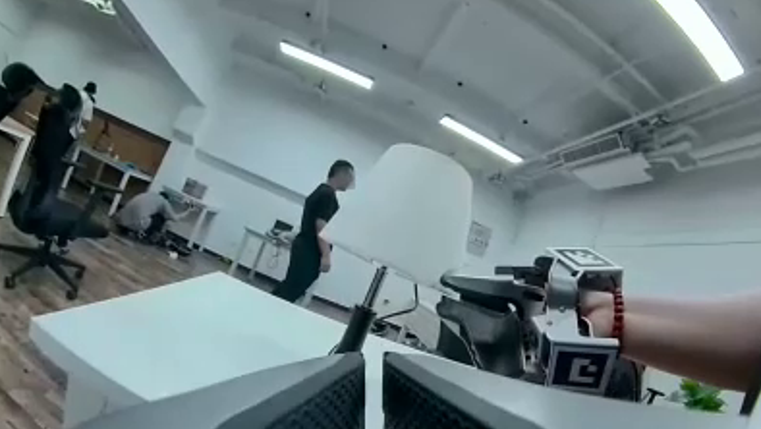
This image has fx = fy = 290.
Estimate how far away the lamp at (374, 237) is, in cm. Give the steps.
True size: about 15.6 cm
Edge pixels: (340, 208), (429, 285)
Size in pixels = sqrt((429 - 340)^2 + (285 - 208)^2) = 118 px
Depth = focal length * true size / size in pixels = 290 * 15.6 / 118 = 38.3 cm
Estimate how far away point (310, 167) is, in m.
4.633
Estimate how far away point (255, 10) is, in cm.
335.1
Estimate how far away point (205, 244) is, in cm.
432.8
